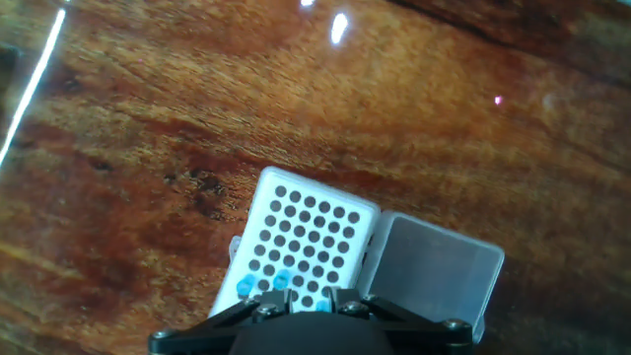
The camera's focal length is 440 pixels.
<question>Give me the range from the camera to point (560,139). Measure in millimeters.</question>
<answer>approx. 353 millimeters</answer>
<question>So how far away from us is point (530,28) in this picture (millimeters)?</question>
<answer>approx. 354 millimeters</answer>
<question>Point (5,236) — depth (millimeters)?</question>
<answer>approx. 359 millimeters</answer>
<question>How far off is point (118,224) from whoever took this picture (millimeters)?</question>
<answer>approx. 358 millimeters</answer>
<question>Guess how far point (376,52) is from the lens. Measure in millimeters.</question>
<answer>approx. 356 millimeters</answer>
